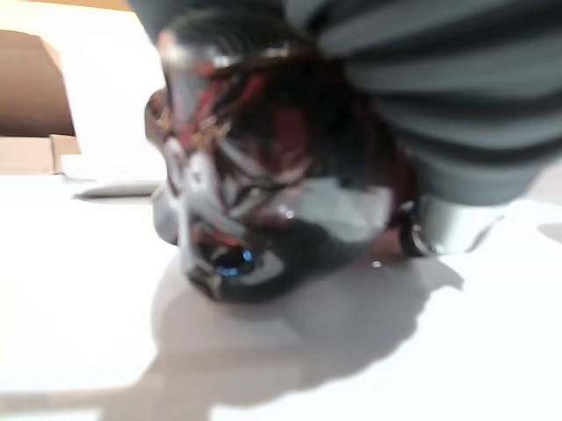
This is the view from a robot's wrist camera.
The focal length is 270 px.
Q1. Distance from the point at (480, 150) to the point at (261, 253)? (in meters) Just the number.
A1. 0.060

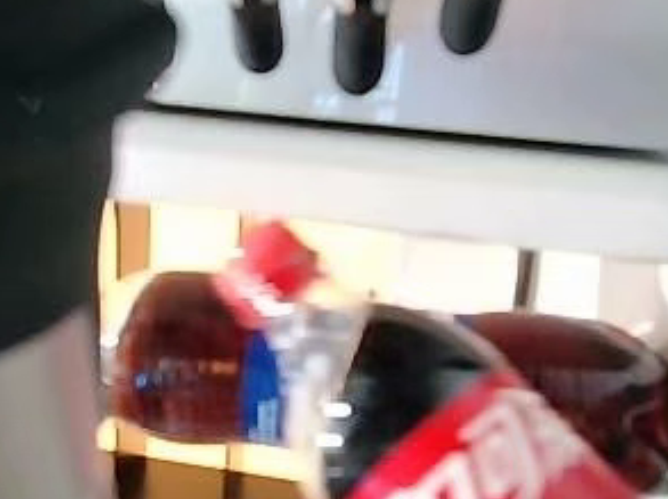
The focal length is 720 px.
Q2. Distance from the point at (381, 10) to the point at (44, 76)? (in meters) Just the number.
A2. 0.136

